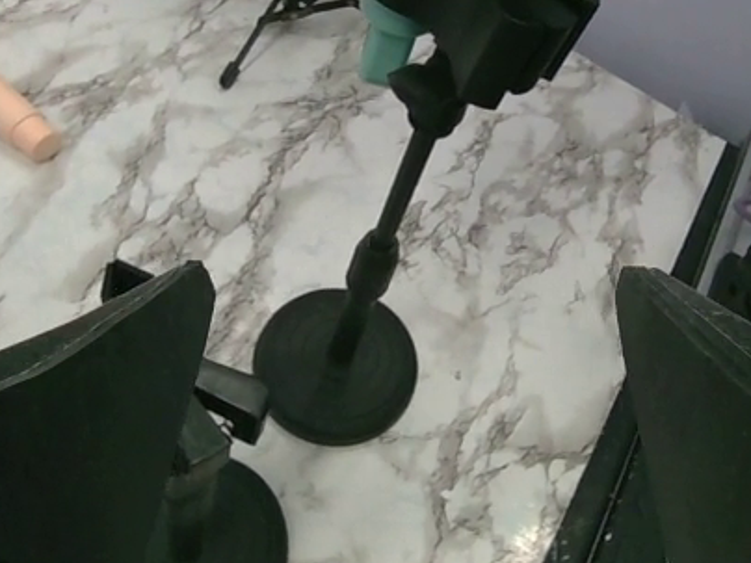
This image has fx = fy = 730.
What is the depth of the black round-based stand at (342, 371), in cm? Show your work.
Actual span ≈ 10.7 cm
Endpoints: (258, 340), (412, 397)
Apparent span = √((412 − 258)² + (397 − 340)²) = 164 px
Distance from the camera = focal length × actual span / apparent span = 730 × 10.7 / 164 = 47.6 cm
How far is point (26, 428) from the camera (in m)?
0.083
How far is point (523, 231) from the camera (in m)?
0.617
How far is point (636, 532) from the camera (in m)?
0.478
